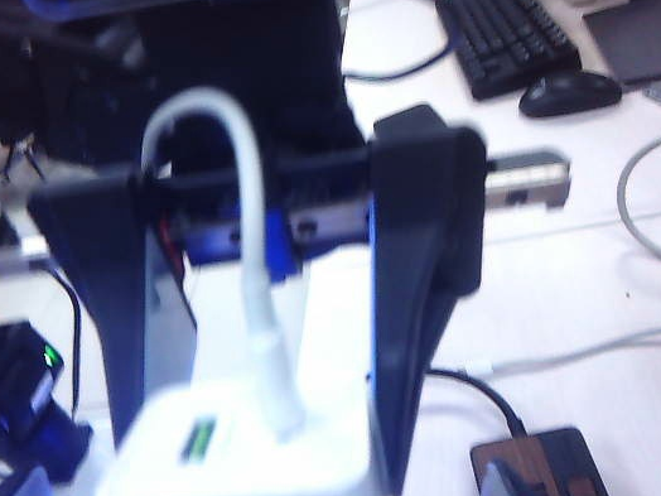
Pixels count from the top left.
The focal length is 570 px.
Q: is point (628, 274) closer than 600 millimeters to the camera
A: Yes
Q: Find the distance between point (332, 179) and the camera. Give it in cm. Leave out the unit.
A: 16.2
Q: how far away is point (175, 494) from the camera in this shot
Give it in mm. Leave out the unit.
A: 91
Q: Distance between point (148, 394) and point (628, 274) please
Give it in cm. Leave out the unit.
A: 46.2
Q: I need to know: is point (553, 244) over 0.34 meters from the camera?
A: Yes
